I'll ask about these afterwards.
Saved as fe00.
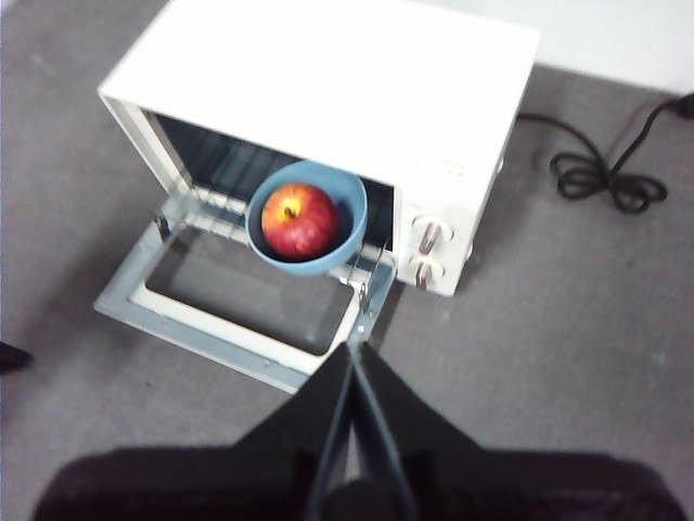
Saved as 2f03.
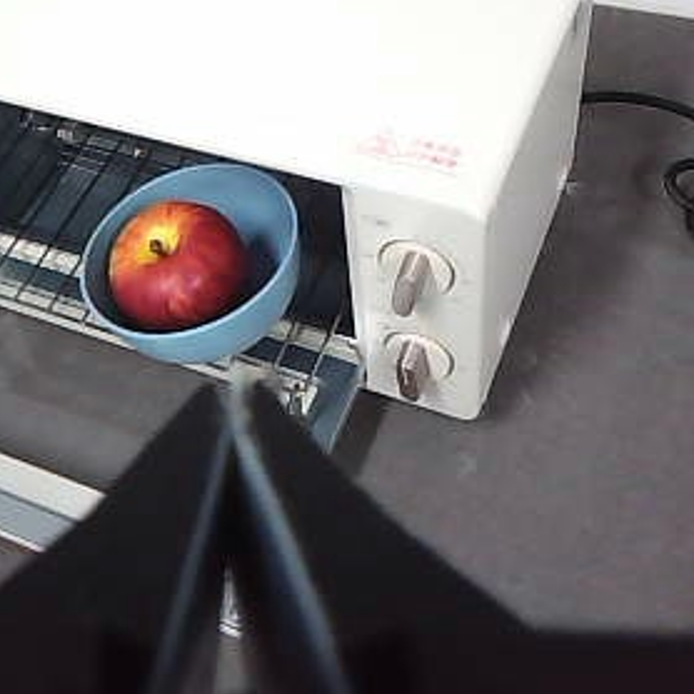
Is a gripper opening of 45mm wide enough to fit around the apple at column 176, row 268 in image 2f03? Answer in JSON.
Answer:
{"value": false}
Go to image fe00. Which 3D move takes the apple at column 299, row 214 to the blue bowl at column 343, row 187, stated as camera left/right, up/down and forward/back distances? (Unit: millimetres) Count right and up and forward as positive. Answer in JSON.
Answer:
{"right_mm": 39, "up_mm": 30, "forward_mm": 33}
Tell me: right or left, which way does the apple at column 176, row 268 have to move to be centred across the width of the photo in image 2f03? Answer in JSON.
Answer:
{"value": "right"}
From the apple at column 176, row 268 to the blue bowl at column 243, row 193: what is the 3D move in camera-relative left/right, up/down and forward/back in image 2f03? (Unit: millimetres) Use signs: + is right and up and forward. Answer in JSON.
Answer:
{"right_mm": 34, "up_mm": 38, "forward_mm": 40}
